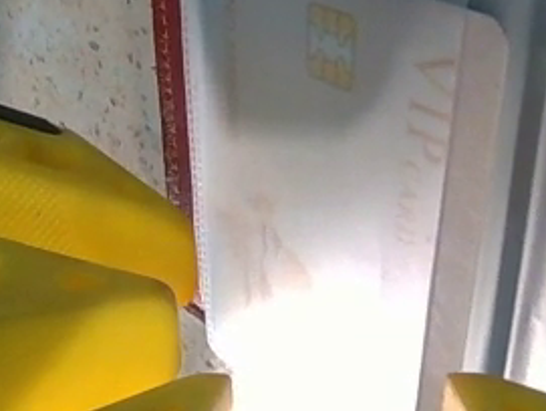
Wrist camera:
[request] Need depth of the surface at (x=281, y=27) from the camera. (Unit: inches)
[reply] Roughly 4.4 in from the viewpoint.
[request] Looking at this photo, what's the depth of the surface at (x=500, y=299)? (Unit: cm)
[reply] It's about 10.4 cm away.
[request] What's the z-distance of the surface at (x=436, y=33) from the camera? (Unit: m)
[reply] Around 0.093 m.
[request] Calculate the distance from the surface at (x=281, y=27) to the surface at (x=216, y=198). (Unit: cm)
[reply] I'd say 4.4 cm.
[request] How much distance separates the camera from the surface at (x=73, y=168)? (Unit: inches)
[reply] Around 5.3 in.
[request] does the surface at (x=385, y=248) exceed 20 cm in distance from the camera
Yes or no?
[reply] no
